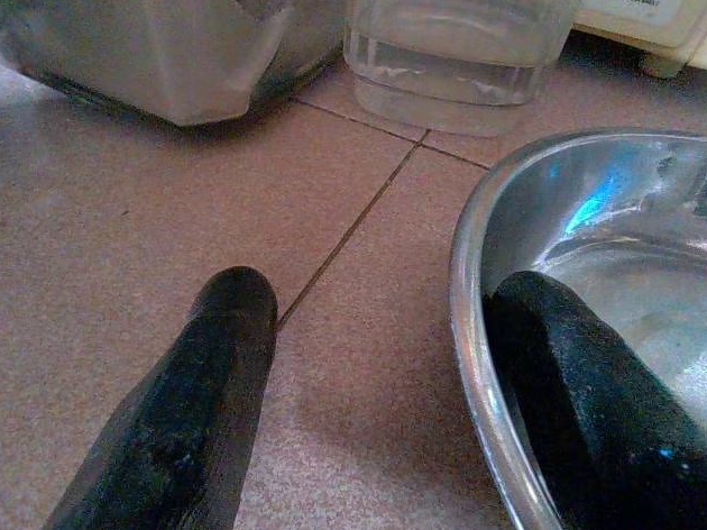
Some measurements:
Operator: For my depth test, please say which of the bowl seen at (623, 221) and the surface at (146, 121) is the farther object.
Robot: the surface at (146, 121)
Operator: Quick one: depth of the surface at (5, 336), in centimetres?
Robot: about 11.0 centimetres
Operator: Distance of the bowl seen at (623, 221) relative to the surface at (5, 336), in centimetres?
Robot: about 17.3 centimetres
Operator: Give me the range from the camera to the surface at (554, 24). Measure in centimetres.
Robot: about 16.8 centimetres
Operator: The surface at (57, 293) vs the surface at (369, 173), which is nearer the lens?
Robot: the surface at (57, 293)
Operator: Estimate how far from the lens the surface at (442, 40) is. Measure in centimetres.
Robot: about 16.4 centimetres
